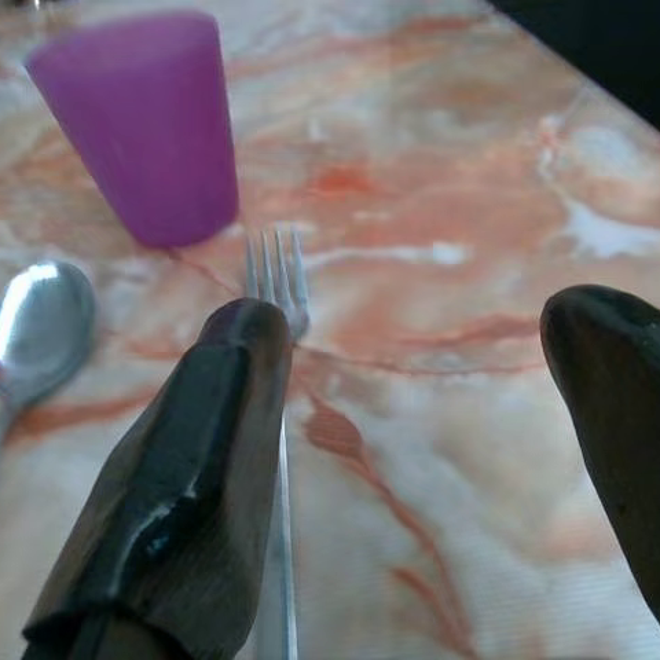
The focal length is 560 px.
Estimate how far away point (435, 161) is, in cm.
28.2
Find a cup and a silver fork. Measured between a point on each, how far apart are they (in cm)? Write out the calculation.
Cup: pixel (132, 85), depth: about 19.0 cm
Silver fork: pixel (279, 282), depth: about 22.1 cm
Gap across the image: about 8.1 cm
Depth gap = 22.1 - 19.0 = 3.1 cm
Total distance = sqrt(gap across the image^2 + depth gap^2) = sqrt(8.1^2 + 3.1^2) = 8.7 cm
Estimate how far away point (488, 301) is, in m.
0.201
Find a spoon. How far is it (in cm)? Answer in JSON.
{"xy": [37, 330], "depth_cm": 19.4}
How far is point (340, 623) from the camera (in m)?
0.128
